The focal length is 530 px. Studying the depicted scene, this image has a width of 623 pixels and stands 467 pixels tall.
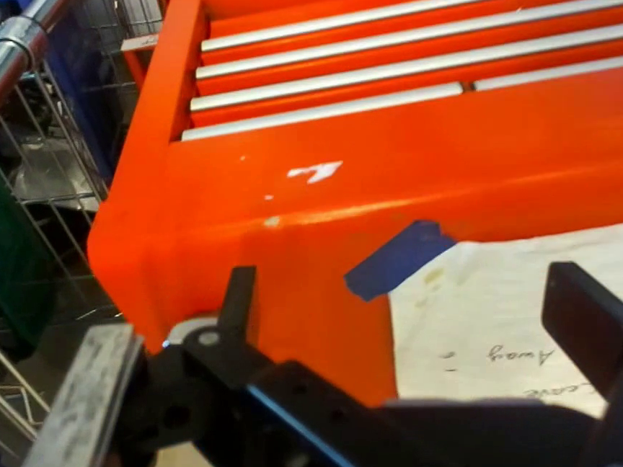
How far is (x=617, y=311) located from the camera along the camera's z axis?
0.421ft

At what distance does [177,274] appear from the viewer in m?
0.272

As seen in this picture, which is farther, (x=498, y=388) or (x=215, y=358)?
(x=498, y=388)

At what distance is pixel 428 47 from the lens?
38.5 centimetres

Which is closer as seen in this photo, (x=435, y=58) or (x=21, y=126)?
(x=435, y=58)

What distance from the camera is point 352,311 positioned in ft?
1.001

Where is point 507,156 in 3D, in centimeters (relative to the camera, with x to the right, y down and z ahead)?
(9.9, -3.9, 26.7)

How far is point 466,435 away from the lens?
88 mm

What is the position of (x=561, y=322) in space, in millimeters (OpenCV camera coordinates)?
(72, 26, 152)

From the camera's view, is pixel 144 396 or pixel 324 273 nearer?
pixel 144 396

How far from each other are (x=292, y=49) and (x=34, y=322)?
408 millimetres

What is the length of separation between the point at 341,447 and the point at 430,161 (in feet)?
0.710

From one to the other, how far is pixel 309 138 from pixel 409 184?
6.8cm

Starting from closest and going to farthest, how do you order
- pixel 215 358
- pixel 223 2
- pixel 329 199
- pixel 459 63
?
pixel 215 358
pixel 329 199
pixel 459 63
pixel 223 2

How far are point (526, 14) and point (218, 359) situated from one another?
381 millimetres

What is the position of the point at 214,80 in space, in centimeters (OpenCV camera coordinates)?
(-7.2, -11.4, 39.3)

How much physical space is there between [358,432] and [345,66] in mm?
348

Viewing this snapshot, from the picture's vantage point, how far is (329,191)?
0.883 feet

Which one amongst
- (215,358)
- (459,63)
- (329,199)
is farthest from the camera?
(459,63)

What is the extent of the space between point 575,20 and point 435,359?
0.260 m

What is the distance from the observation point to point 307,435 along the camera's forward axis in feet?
0.263

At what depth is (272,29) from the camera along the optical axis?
1.418 ft

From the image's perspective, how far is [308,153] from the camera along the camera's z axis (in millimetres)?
291
